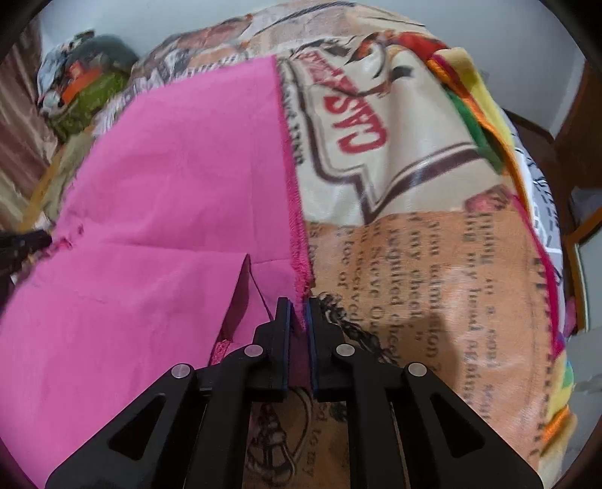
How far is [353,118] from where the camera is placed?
0.16 m

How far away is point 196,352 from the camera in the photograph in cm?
9.8

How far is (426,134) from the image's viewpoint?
0.345ft

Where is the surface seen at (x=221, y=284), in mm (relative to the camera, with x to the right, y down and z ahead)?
(-36, 17, 112)

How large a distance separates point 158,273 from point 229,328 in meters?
0.05

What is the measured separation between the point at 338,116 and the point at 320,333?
6.32 inches

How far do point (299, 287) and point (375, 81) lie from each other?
0.18m

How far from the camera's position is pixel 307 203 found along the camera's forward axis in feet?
0.47

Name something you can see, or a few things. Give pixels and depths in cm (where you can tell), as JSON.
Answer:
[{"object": "printed bedspread", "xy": [414, 263], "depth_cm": 10.8}, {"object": "wooden chair", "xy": [578, 276]}, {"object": "pink pants", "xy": [169, 196], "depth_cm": 12.6}]

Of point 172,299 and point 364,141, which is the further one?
point 364,141

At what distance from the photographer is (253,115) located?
0.467 ft

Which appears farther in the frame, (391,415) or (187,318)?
(187,318)

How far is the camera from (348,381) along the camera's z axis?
0.06 m

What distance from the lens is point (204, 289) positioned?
110 mm

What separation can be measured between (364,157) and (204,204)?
106mm

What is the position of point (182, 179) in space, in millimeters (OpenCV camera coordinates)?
(-71, -44, 130)

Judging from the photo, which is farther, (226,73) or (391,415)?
(226,73)

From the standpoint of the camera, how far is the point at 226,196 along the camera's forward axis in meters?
0.13
